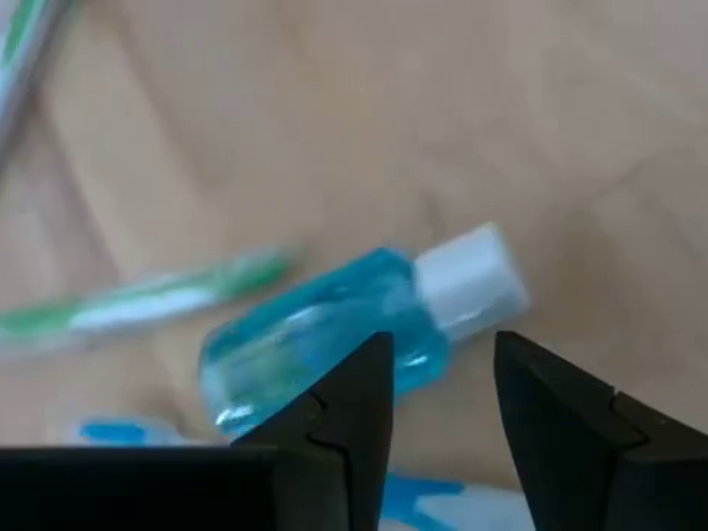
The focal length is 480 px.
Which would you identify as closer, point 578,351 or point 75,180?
point 578,351

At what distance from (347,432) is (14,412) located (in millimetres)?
197

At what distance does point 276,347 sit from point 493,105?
0.274 ft

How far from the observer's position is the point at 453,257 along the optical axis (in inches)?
4.24

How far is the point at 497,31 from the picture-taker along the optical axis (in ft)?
0.386

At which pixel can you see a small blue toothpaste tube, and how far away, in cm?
(329, 338), 11.9 cm

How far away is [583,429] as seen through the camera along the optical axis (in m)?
0.062

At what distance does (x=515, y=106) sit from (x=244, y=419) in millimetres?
108

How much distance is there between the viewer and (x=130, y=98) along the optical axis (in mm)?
172

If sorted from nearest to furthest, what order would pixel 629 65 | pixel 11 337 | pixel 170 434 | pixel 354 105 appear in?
pixel 629 65 → pixel 354 105 → pixel 170 434 → pixel 11 337

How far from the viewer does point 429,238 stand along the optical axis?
126 millimetres

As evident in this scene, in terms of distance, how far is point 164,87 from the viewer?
0.542 ft

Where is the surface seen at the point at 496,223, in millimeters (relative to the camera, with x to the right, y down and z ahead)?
(36, -11, 118)

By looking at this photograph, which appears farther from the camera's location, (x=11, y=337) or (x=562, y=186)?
(x=11, y=337)

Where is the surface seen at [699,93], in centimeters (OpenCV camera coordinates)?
(7.7, -3.9, 9.9)

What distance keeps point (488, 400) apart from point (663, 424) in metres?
0.061

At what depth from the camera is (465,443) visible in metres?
0.122

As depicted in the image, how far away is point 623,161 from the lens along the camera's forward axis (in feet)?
0.346
